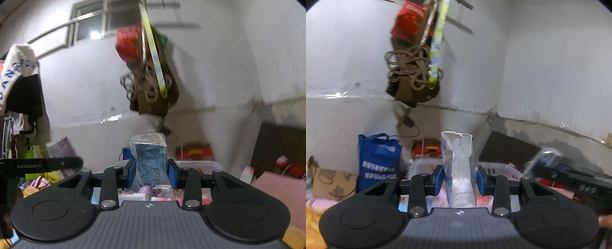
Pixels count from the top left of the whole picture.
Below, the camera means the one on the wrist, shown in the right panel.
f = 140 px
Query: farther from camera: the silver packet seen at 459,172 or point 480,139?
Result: Point 480,139 is the more distant one.
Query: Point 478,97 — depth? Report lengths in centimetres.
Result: I'd say 118.1 cm.
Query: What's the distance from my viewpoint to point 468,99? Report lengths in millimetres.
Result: The camera is 1126 mm from point 468,99.
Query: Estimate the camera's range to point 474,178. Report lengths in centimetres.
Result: That's 13.0 cm.
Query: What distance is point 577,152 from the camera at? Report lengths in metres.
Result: Approximately 0.757 m.
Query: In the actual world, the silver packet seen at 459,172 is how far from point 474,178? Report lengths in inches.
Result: About 0.6 in.
